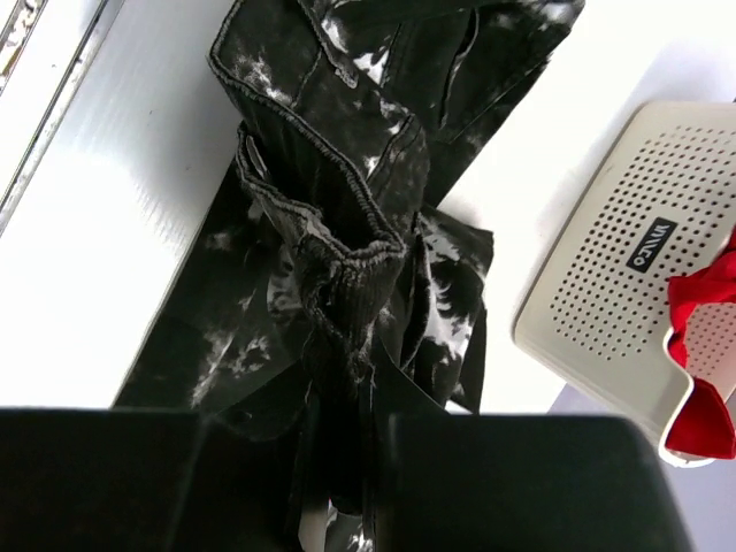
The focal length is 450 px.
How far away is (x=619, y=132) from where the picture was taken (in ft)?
1.692

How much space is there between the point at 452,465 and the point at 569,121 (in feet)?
1.669

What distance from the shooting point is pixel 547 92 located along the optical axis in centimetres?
43.1

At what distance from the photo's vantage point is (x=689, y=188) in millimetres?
437

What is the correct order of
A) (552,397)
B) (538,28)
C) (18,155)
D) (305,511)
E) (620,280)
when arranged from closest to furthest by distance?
(305,511)
(18,155)
(538,28)
(620,280)
(552,397)

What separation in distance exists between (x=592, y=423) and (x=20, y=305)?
325 mm

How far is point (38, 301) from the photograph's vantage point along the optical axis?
0.890 feet

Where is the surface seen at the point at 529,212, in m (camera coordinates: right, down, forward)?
(0.174, -0.076, 0.485)

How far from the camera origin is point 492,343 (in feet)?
1.785

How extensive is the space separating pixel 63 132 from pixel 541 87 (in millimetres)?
390

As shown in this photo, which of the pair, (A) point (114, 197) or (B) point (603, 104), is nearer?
(A) point (114, 197)

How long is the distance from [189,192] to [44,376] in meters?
0.152

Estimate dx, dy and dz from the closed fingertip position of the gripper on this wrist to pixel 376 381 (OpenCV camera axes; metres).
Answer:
(0.008, 0.004, -0.053)

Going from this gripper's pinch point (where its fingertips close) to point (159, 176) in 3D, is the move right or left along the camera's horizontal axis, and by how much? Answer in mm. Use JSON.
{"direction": "left", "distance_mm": 125}

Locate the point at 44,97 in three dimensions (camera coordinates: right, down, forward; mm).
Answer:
(-173, -99, 238)

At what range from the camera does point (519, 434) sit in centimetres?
3.3

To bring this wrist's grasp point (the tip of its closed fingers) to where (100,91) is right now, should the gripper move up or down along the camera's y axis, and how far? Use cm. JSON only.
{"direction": "up", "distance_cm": 12.4}

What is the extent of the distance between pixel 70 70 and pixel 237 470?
274 mm

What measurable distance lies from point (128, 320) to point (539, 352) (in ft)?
1.390

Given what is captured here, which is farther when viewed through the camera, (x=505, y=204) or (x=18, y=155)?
(x=505, y=204)

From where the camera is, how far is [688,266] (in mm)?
416

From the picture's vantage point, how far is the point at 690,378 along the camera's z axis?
0.387m

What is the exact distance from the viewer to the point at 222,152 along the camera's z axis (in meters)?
0.295

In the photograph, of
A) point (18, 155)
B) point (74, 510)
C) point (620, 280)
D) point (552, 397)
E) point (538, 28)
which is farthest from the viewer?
point (552, 397)

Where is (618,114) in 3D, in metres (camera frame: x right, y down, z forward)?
(0.281, -0.190, 0.502)

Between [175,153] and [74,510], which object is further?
[175,153]

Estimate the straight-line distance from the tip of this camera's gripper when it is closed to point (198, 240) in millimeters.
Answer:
195
